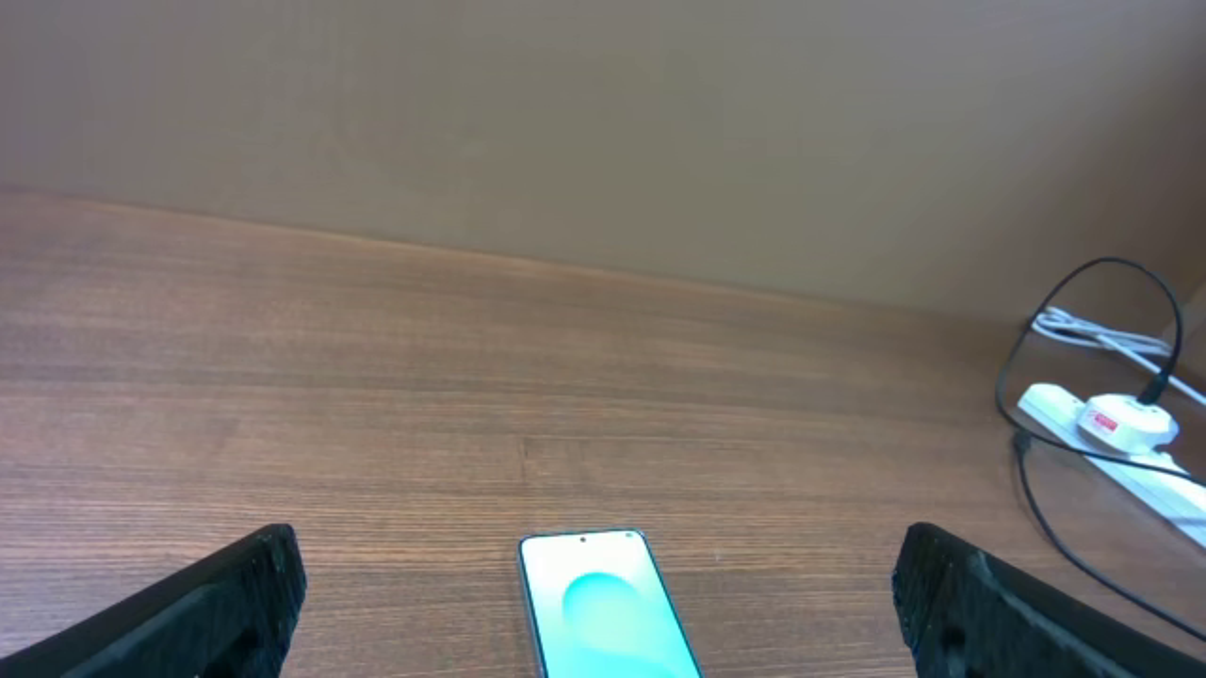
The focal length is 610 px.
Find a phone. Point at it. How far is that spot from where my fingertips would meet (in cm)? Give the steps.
Where the fingertips would meet: pixel (598, 556), depth ≈ 9.5 cm
Phone: pixel (609, 633), depth ≈ 27.4 cm
Ahead = object depth - fingertip depth = 27.4 - 9.5 = 17.9 cm
Right of the fingertips ≈ 0.3 cm
Down from the fingertips ≈ 9.9 cm
Total distance = √(ahead² + right² + down²) = √(17.9² + 0.3² + 9.9²) = 20.5 cm
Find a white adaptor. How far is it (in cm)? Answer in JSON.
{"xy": [1112, 426], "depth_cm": 50.8}
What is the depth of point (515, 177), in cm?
58.4
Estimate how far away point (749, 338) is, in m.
0.591
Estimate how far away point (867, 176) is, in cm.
65.7
